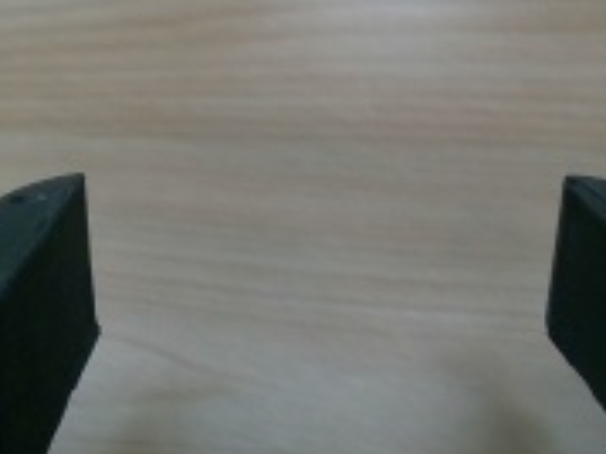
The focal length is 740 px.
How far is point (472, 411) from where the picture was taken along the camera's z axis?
0.119 metres

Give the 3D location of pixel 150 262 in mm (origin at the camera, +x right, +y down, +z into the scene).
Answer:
(-28, 6, 132)

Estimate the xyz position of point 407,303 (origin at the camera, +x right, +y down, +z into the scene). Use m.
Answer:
(0.018, 0.013, 0.128)

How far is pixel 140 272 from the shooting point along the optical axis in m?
0.131

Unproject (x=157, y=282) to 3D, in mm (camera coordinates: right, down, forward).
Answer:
(-26, 10, 130)

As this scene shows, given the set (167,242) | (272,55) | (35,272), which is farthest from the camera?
(272,55)

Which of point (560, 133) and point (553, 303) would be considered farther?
point (560, 133)

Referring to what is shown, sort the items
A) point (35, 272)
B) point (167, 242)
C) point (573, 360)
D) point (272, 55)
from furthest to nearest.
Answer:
point (272, 55), point (167, 242), point (573, 360), point (35, 272)

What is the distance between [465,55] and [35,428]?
117 mm

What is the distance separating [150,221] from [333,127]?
0.041m

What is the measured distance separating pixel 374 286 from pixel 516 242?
27 mm

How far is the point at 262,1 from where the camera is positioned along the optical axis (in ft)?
0.547

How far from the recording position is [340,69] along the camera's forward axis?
15.6 cm

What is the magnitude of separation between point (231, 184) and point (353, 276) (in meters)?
0.030

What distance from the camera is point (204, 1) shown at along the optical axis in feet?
0.547

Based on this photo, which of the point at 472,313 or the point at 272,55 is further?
the point at 272,55

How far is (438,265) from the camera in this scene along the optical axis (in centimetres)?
13.2

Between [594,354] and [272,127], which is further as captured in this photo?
[272,127]

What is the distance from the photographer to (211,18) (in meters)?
0.164

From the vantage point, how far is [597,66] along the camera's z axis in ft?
0.511

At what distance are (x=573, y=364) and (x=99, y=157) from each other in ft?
0.305

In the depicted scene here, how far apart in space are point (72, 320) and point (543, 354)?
0.076m

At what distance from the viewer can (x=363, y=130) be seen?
147 mm
